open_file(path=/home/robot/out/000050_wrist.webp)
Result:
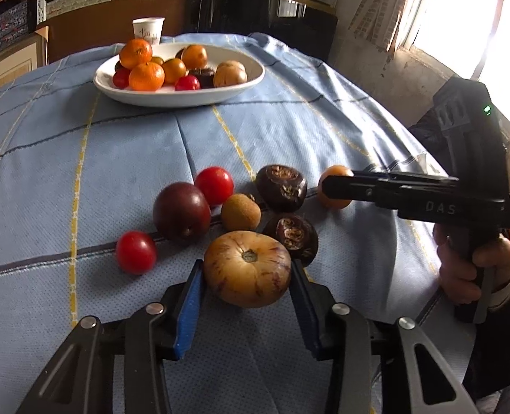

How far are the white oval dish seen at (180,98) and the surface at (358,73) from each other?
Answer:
Around 159.9 centimetres
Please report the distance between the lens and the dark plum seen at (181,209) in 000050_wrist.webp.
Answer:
Around 12.8 centimetres
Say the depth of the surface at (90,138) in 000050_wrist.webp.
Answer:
Around 19.0 centimetres
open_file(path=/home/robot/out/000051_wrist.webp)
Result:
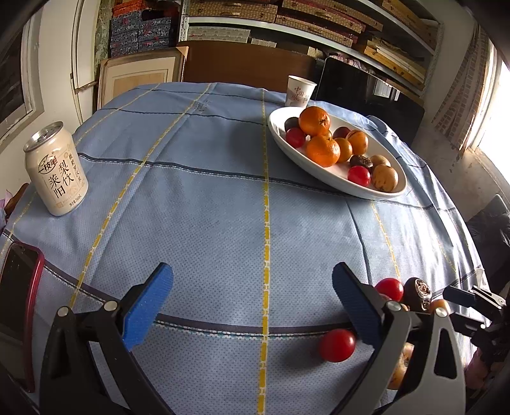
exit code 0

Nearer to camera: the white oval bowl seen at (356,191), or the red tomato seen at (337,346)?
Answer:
The red tomato
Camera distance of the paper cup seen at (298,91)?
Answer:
Around 39.8 centimetres
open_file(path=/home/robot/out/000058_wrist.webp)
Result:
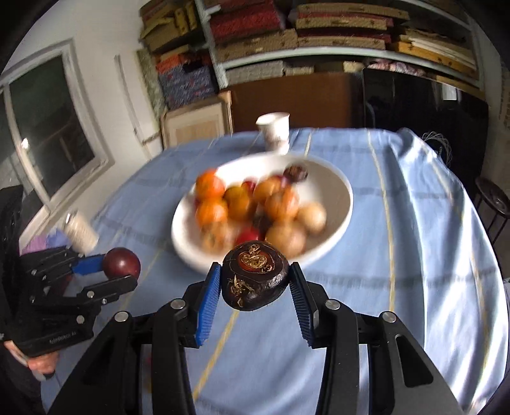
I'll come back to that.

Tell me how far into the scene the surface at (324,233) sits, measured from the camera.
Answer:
Around 21.3 centimetres
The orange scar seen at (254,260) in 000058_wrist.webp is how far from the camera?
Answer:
Around 11.5 centimetres
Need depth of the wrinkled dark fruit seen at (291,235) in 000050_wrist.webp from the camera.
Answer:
Around 14.7 centimetres
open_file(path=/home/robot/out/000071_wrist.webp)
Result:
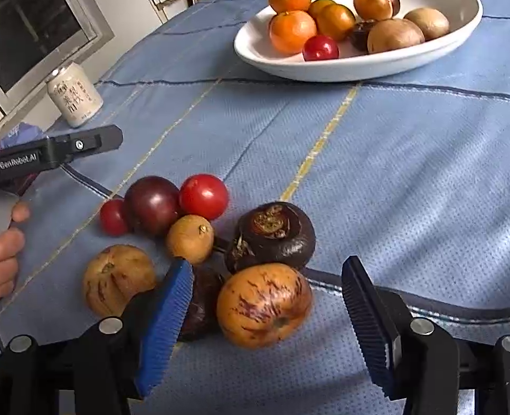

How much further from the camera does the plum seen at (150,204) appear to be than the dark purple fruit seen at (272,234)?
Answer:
Around 3.6 centimetres
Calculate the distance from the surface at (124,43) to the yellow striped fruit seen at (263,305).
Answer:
Around 159.0 centimetres
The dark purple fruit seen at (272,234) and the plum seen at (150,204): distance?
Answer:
Around 8.2 centimetres
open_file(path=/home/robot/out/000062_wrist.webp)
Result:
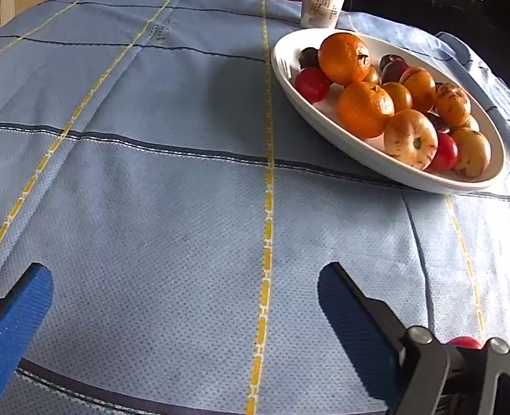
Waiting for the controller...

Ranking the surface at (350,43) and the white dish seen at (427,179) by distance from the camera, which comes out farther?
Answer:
The surface at (350,43)
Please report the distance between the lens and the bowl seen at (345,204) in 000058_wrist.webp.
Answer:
Around 22.8 centimetres
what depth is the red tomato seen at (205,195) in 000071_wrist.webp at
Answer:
Around 18.8 centimetres
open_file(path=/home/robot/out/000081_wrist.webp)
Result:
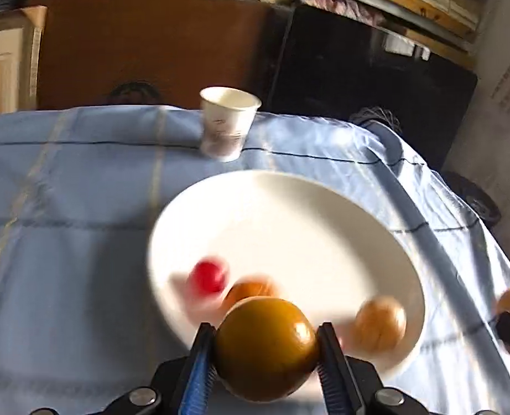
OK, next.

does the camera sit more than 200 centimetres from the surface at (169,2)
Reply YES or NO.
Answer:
NO
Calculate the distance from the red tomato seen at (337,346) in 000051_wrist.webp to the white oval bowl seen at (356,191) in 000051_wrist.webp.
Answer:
Around 17.0 centimetres
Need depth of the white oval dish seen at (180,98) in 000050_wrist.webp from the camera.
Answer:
Around 21.3 centimetres
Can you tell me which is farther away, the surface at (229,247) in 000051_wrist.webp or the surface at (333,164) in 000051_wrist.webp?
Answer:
The surface at (333,164) in 000051_wrist.webp
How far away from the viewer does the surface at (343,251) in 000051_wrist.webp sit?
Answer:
Around 18.0 centimetres
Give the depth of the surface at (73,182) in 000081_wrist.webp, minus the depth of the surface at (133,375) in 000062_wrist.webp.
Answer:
22.5 centimetres
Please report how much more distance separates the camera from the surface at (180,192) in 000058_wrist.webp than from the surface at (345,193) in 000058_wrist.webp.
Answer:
Around 15.7 centimetres
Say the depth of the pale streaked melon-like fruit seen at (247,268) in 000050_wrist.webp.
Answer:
Around 10.7 centimetres
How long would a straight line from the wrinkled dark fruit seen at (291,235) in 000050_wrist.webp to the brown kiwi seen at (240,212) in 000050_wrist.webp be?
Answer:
Around 3.7 centimetres
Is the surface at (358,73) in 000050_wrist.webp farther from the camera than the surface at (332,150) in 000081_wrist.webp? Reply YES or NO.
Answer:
YES
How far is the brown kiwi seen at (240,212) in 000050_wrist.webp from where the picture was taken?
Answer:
Around 15.0 centimetres
